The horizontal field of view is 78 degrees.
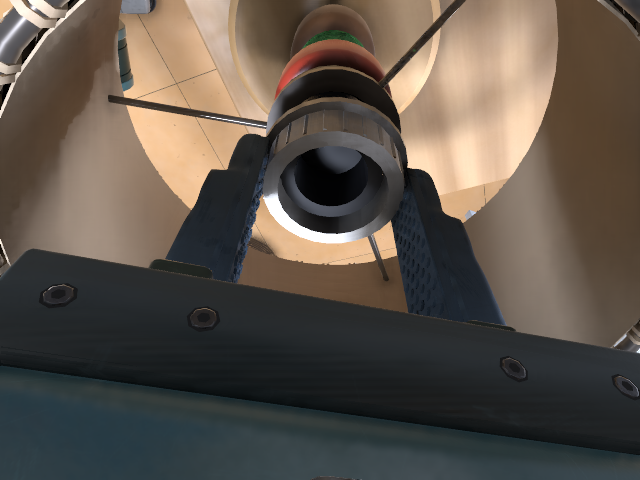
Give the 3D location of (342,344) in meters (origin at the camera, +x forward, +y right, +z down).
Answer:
(0.062, 0.003, 0.016)

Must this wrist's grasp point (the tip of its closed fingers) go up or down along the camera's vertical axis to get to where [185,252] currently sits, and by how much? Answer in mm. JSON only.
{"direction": "down", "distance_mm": 27}

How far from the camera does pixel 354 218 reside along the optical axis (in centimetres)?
15.8

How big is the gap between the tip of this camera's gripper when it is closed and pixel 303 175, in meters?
0.02

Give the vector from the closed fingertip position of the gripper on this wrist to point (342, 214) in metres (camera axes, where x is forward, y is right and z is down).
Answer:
(0.009, 0.004, 0.014)

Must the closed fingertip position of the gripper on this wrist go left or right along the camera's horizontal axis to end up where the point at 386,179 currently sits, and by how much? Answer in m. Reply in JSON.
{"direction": "right", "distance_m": 0.019}

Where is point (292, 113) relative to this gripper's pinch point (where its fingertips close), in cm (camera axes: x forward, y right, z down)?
(-1.6, -1.4, -1.8)

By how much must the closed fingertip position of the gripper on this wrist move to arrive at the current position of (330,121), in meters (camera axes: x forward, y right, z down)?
(-0.022, -0.002, -0.014)

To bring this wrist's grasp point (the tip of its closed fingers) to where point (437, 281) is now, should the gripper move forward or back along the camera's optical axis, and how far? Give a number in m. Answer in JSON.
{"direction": "back", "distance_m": 0.050}

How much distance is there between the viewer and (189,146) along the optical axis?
49.59 inches

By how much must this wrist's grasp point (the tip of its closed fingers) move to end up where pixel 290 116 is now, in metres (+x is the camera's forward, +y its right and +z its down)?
(-0.015, -0.015, -0.018)

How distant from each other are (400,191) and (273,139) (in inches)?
1.92

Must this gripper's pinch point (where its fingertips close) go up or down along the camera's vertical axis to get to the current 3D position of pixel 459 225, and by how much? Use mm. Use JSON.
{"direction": "down", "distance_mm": 20}

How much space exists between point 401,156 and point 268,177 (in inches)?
1.94

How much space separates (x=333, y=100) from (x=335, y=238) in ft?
0.17

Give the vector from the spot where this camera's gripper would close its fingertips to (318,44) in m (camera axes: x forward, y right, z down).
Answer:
(0.033, -0.006, -0.066)

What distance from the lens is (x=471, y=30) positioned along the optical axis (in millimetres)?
302

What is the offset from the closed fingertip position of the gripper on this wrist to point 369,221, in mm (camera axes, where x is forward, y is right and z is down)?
(1, 14, 17)

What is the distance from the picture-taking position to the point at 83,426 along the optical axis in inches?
1.74

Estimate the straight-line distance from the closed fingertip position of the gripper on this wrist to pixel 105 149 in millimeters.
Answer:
92
